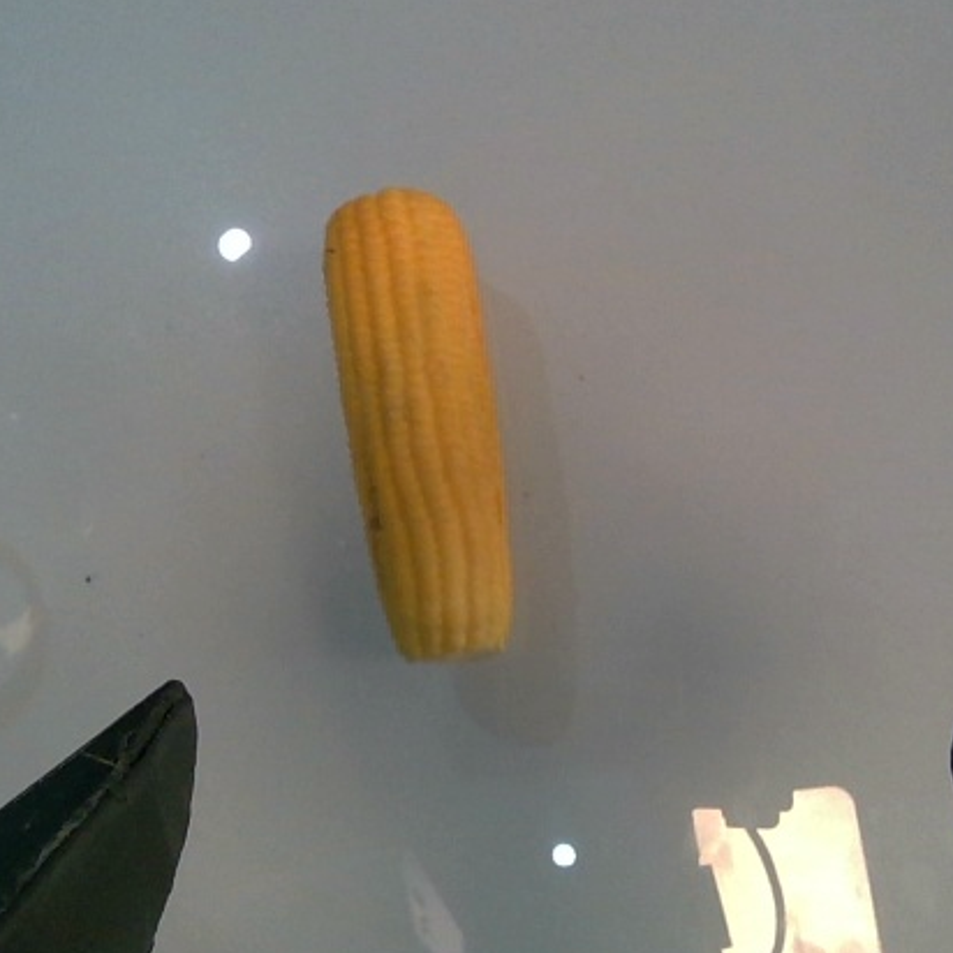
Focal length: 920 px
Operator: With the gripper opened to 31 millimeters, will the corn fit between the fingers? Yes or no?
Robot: no
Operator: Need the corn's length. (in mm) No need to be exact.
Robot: 147
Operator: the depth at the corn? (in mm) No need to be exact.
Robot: 284
